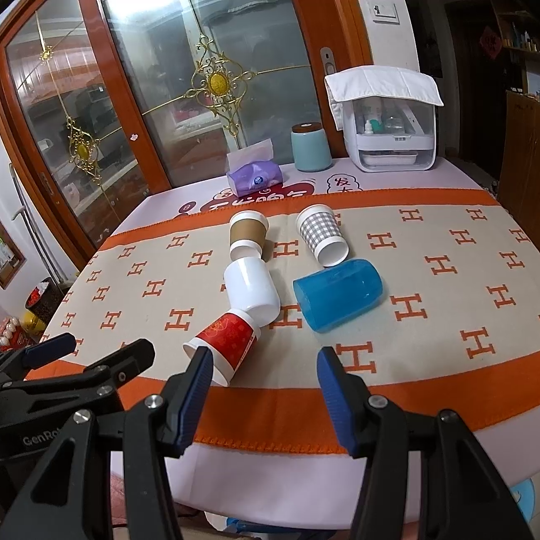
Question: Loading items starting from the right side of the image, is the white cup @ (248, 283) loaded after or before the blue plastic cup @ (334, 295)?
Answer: after

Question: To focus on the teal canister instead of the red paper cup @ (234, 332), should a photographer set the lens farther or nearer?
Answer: farther

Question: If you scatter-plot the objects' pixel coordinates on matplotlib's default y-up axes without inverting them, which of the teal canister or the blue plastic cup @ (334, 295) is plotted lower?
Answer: the teal canister

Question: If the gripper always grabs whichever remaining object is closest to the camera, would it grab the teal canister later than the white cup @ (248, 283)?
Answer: yes

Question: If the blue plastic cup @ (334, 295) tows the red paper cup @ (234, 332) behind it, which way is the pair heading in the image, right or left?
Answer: right

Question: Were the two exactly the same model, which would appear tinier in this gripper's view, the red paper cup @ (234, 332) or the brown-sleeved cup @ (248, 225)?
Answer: the brown-sleeved cup

